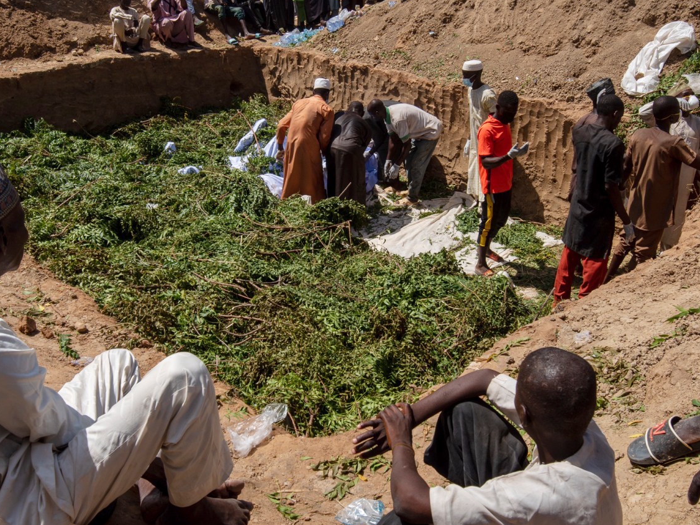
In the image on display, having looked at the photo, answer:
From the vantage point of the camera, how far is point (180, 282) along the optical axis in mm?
6041

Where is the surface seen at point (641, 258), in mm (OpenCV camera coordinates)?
(2482, -41, 5904)

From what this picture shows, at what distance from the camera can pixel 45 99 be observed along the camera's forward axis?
36.0 ft

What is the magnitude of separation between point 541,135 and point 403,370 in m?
4.73

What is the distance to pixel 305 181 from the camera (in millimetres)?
8356

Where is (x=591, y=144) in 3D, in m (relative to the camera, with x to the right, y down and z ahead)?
(1.93, -0.95, 5.52)

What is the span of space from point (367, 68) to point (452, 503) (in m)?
9.66

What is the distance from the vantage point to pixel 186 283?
6.05 metres

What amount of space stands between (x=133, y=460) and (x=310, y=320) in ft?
10.9

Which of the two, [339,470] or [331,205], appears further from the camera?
[331,205]

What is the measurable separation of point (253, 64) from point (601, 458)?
471 inches

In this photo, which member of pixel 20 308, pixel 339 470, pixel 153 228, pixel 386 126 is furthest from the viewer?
pixel 386 126

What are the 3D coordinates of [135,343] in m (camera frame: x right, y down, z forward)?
(-1.59, 0.59, 5.05)

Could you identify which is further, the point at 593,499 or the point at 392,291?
the point at 392,291

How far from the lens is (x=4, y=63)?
11326mm

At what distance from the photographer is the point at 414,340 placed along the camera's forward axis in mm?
5344

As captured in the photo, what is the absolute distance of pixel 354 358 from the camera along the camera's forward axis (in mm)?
5087

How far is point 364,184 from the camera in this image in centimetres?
863

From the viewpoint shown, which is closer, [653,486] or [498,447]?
[498,447]

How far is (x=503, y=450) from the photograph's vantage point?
2.47 meters

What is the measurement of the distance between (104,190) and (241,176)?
1711mm

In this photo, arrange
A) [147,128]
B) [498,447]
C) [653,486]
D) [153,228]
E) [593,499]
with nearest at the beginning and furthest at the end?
[593,499] < [498,447] < [653,486] < [153,228] < [147,128]

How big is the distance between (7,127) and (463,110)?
706 centimetres
